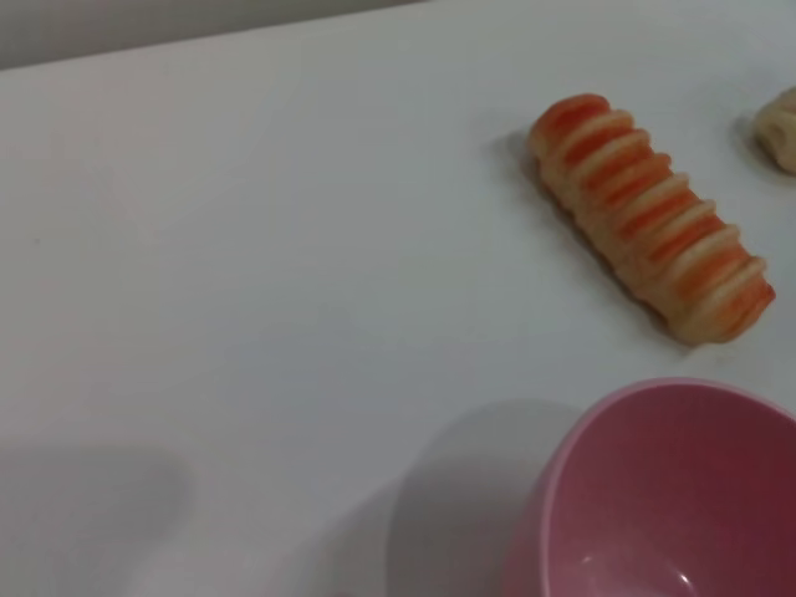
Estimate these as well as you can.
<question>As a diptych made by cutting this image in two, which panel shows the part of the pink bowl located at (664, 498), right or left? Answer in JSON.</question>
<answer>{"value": "right"}</answer>
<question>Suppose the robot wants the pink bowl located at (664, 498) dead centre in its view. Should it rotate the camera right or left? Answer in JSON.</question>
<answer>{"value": "right"}</answer>
